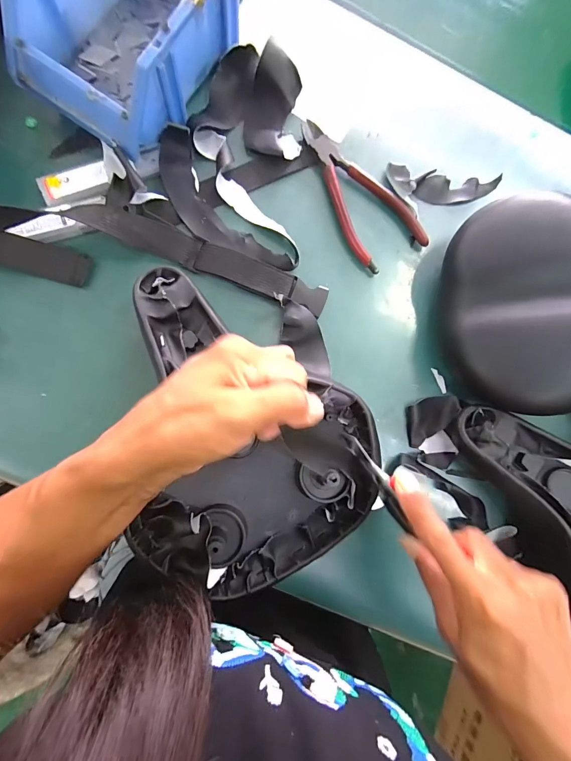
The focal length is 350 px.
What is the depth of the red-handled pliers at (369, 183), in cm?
33.7
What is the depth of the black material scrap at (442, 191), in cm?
34.5
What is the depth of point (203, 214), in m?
0.306
